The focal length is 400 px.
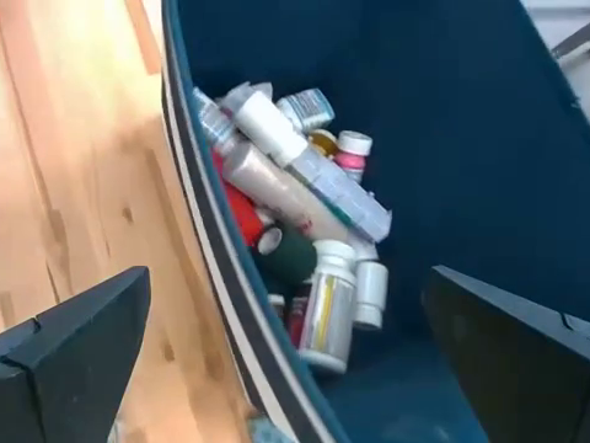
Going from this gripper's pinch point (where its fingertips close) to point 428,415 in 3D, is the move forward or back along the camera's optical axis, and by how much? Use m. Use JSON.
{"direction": "forward", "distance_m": 0.156}

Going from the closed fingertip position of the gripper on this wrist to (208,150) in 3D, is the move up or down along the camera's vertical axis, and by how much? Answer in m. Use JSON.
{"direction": "up", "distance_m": 0.054}

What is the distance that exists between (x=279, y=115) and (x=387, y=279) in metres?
0.235

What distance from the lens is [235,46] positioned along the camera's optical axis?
402 millimetres

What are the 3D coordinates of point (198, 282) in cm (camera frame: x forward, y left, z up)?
(41.7, 10.3, -6.4)

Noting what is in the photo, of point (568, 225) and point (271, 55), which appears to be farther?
point (271, 55)

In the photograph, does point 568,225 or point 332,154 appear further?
point 332,154

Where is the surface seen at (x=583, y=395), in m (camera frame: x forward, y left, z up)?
(0.066, -0.045, -0.027)

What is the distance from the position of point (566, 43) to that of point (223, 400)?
303.0 centimetres

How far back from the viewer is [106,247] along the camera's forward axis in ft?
1.263

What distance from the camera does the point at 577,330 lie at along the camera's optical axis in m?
0.074

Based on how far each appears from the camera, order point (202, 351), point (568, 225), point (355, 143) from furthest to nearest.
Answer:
point (355, 143) > point (202, 351) > point (568, 225)

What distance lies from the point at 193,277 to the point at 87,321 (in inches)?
14.02

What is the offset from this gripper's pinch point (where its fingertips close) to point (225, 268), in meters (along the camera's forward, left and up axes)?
(0.106, 0.039, -0.007)

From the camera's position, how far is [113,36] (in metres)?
0.461

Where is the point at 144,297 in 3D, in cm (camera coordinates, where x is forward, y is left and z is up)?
(9.9, 3.8, -1.9)

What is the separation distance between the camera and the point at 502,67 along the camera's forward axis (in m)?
0.364

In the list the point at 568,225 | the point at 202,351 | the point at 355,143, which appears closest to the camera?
the point at 568,225

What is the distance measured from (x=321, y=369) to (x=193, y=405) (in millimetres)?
128

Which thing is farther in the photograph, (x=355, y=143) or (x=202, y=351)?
(x=355, y=143)

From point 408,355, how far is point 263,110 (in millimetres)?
277

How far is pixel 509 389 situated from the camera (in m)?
0.081

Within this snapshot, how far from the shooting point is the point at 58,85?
41.3 cm

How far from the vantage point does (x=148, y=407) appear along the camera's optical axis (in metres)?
0.359

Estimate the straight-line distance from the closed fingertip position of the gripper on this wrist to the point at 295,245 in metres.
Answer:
0.305

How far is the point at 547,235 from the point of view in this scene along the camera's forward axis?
354 mm

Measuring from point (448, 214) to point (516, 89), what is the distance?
0.129 meters
